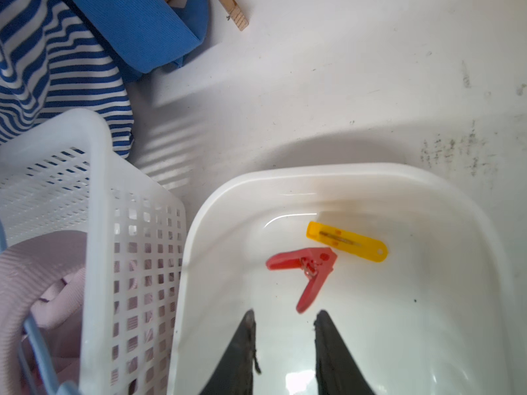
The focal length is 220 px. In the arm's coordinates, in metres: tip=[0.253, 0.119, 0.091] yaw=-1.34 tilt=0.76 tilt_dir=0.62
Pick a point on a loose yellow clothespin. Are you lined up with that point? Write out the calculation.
Loose yellow clothespin: pixel (346, 241)
Going straight down, the gripper lands at: (319, 292)
Error right in the image: about 0.021 m
Error up in the image: about 0.034 m
Image right, in the arm's axes = (cos(yaw), sin(yaw)) = (cos(-1.34), sin(-1.34)) = (0.229, -0.973)
Image up, in the arm's axes = (-sin(yaw), cos(yaw)) = (0.973, 0.229)
Move = error right * image right + error up * image up = 0.021 * (0.229, -0.973) + 0.034 * (0.973, 0.229) = (0.038, -0.013) m
New position = tip + move = (0.253, 0.119) + (0.038, -0.013) = (0.291, 0.106) m
Distance to move = sqrt(0.038^2 + (-0.013)^2) = 0.040 m
Lined up (within 0.02 m)? 0.040 >= 0.02, so no
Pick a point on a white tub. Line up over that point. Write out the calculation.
White tub: pixel (206, 219)
Going straight down, the gripper lands at: (319, 292)
Error right in the image: about -0.060 m
Error up in the image: about 0.045 m
Image right, in the arm's axes = (cos(yaw), sin(yaw)) = (cos(-1.34), sin(-1.34)) = (0.229, -0.973)
Image up, in the arm's axes = (-sin(yaw), cos(yaw)) = (0.973, 0.229)
Move = error right * image right + error up * image up = -0.060 * (0.229, -0.973) + 0.045 * (0.973, 0.229) = (0.030, 0.069) m
New position = tip + move = (0.253, 0.119) + (0.030, 0.069) = (0.283, 0.188) m
Distance to move = sqrt(0.030^2 + 0.069^2) = 0.075 m
Already lined up (within 0.02 m)? 0.075 >= 0.02, so no
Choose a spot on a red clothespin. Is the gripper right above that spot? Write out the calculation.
Red clothespin: pixel (308, 263)
Going straight down, the gripper lands at: (319, 292)
Error right in the image: about -0.008 m
Error up in the image: about 0.018 m
Image right, in the arm's axes = (cos(yaw), sin(yaw)) = (cos(-1.34), sin(-1.34)) = (0.229, -0.973)
Image up, in the arm's axes = (-sin(yaw), cos(yaw)) = (0.973, 0.229)
Move = error right * image right + error up * image up = -0.008 * (0.229, -0.973) + 0.018 * (0.973, 0.229) = (0.016, 0.012) m
New position = tip + move = (0.253, 0.119) + (0.016, 0.012) = (0.269, 0.131) m
Distance to move = sqrt(0.016^2 + 0.012^2) = 0.02000 m
Lined up (within 0.02 m)? 0.02000 >= 0.02, so no
